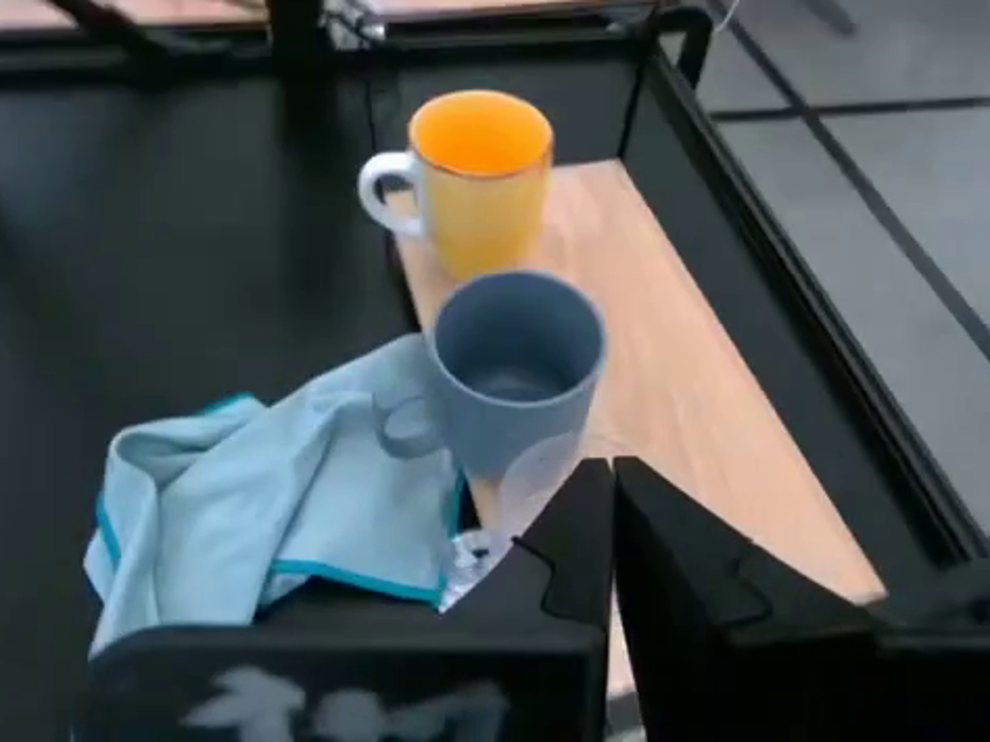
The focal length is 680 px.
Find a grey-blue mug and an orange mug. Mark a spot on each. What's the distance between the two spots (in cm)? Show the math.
Grey-blue mug: pixel (512, 341), depth ≈ 38.2 cm
Orange mug: pixel (470, 205), depth ≈ 39.3 cm
Offset in the image plane ≈ 8.3 cm
Depth offset = 39.3 - 38.2 = 1.1 cm
Total distance = sqrt(offset in the image plane^2 + depth offset^2) = sqrt(8.3^2 + 1.1^2) = 8.4 cm
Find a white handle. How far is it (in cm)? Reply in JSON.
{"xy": [393, 164], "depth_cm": 40.0}
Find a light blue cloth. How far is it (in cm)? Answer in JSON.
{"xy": [257, 498], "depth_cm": 37.2}
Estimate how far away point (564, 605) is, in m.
0.060
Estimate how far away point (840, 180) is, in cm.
209.5
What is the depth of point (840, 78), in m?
2.484
